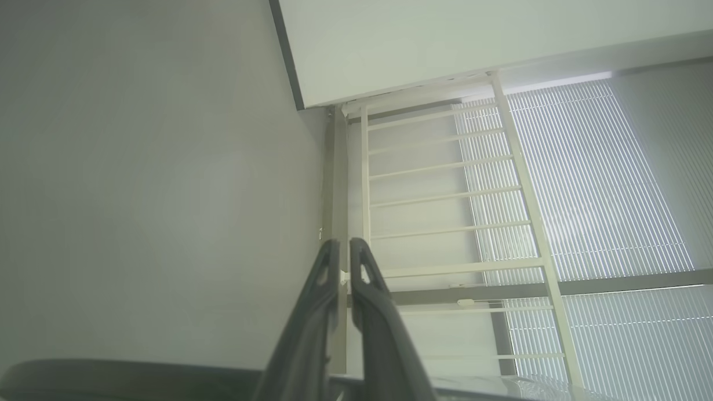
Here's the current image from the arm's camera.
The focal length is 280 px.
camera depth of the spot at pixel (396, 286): 54.0 in.
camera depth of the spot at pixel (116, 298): 19.4 in.
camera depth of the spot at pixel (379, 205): 60.3 in.
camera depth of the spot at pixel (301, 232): 50.3 in.
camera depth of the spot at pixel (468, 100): 68.2 in.
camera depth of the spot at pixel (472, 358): 46.9 in.
